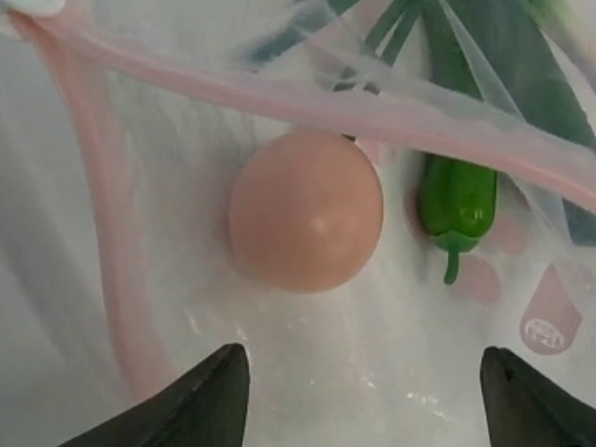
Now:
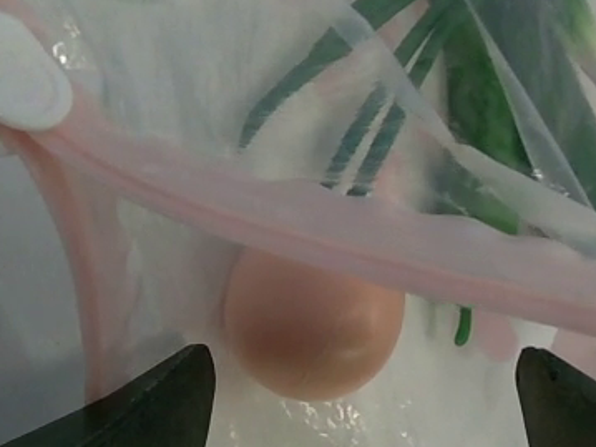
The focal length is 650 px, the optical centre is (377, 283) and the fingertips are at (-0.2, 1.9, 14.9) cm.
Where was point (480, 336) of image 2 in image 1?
[467, 279]
